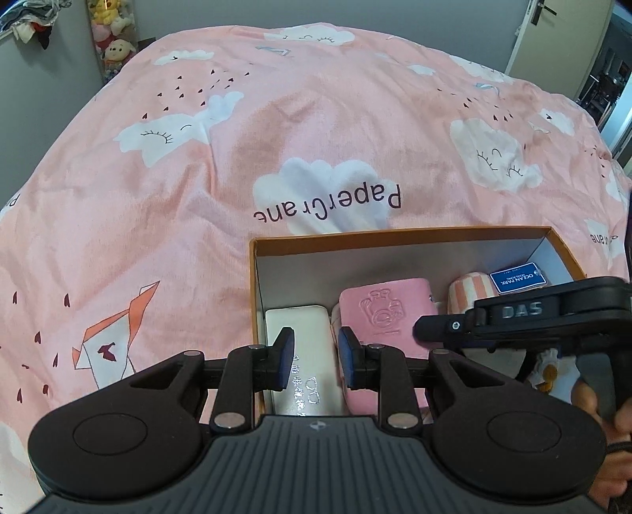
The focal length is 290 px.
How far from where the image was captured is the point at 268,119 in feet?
1.03

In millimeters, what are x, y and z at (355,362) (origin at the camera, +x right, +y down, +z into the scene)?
(14, 36, 104)

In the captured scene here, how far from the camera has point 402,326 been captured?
0.22m

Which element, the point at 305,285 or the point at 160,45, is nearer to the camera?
the point at 305,285

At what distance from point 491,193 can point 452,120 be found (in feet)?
0.44

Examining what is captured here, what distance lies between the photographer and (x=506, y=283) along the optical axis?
0.26 metres

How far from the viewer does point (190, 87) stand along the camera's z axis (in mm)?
476

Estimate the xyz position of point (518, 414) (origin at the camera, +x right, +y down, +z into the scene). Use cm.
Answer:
(4.8, 3.6, 5.2)

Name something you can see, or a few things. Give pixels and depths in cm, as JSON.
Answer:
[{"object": "wallet", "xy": [385, 312], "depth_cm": 22.4}, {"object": "orange-rimmed cardboard box", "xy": [395, 233], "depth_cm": 20.6}, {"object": "pink cloud-print bedspread", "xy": [276, 138], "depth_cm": 31.8}, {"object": "white case", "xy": [304, 339], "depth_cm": 23.9}]

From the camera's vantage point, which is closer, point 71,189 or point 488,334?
point 488,334

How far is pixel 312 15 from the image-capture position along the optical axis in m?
1.22

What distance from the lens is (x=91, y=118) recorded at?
40.4 cm

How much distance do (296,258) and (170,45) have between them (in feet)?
2.77

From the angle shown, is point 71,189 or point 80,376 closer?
point 80,376

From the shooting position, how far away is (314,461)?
48mm

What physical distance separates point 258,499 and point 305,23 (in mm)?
1867

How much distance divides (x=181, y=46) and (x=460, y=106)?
0.74 metres

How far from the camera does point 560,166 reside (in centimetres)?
47.0
